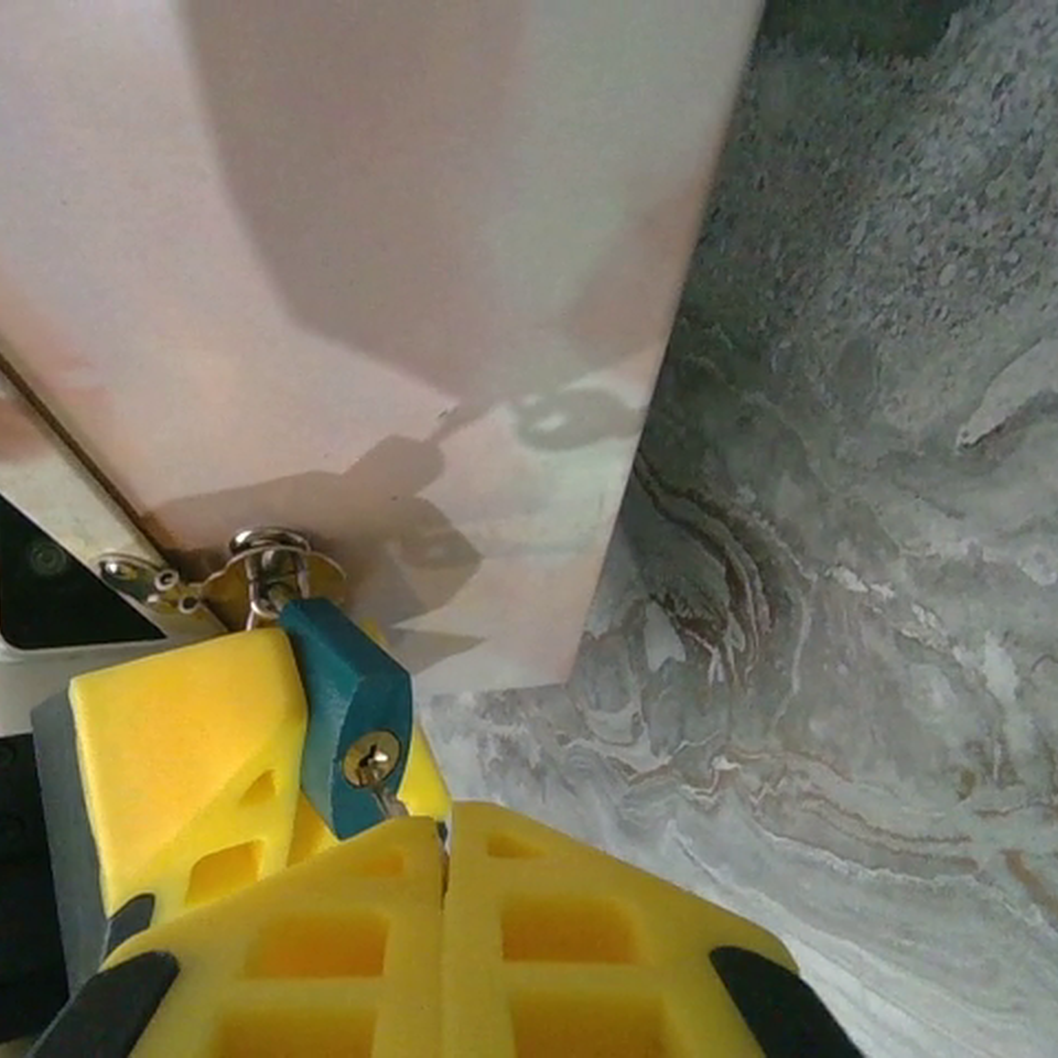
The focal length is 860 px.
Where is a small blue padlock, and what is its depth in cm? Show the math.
Location: (353, 682)
Opposite edges: (308, 721), (411, 706)
Apparent size = sqrt((411 - 308)^2 + (721 - 706)^2) = 104 px
Real size: about 1.4 cm
Depth = focal length * real size / apparent size = 860 * 1.4 / 104 = 11.6 cm
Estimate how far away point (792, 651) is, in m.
0.168
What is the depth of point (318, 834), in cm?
12.1
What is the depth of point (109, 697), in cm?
12.1
